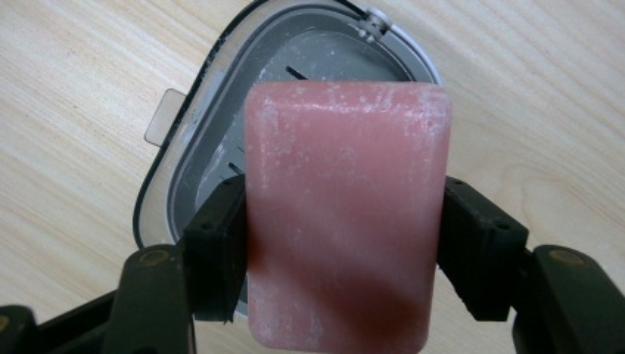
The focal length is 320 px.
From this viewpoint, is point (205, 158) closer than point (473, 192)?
No

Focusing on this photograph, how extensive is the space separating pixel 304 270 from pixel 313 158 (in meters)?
0.03

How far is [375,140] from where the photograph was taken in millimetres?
69

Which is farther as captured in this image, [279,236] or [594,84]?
[594,84]

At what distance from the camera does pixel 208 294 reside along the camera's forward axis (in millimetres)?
70

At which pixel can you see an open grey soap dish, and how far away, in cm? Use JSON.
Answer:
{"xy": [223, 124], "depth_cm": 13.8}

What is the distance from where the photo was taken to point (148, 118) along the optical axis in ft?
0.56

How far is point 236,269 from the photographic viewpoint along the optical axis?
0.246 feet

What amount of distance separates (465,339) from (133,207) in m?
0.21

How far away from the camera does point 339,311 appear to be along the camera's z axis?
0.08 metres

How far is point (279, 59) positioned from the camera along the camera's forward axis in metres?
0.13

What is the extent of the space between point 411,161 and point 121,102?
0.529 feet

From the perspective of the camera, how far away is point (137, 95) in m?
0.17

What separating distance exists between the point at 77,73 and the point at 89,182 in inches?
2.35

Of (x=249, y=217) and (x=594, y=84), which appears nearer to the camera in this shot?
(x=249, y=217)

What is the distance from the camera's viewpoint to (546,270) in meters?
0.06

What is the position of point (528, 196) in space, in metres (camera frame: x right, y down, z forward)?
(0.112, 0.011, 0.165)

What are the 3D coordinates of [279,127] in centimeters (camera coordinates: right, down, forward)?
(-0.7, -1.1, 7.0)
